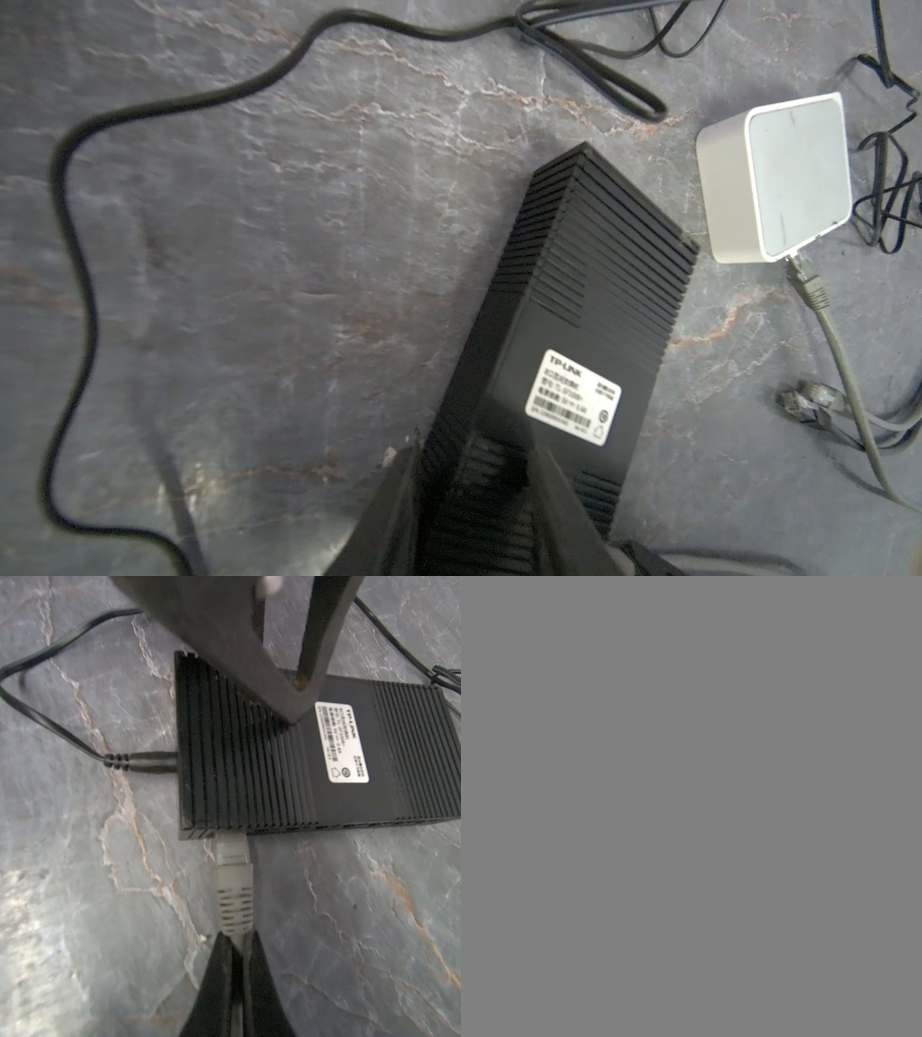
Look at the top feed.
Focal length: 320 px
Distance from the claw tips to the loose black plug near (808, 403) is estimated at 23.5 centimetres.
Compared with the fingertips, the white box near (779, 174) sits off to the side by 15.6 centimetres right.
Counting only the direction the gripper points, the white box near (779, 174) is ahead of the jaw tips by 10.2 centimetres.
